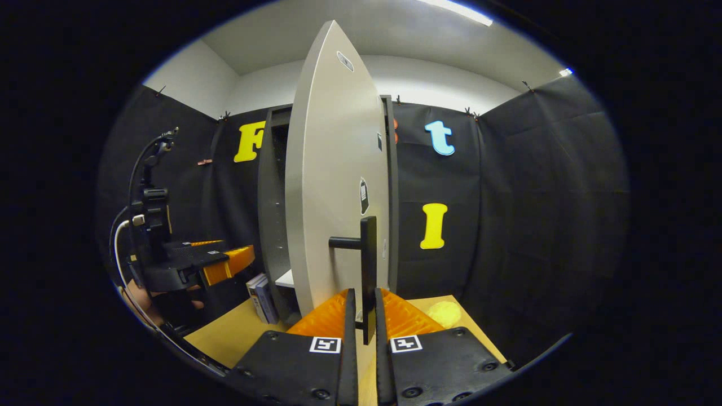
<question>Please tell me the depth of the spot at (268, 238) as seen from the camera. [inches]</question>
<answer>The camera is 16.3 inches from the spot at (268, 238).</answer>
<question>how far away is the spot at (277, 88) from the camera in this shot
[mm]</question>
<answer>It's roughly 880 millimeters from the lens.</answer>
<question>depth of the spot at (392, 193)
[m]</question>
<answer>0.394 meters or so.</answer>
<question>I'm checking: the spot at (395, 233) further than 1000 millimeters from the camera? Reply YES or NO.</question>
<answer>NO</answer>
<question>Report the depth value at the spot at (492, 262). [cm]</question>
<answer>Depth: 74.5 centimeters.</answer>
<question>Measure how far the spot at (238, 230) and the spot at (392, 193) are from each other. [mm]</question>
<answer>Approximately 920 millimeters.</answer>
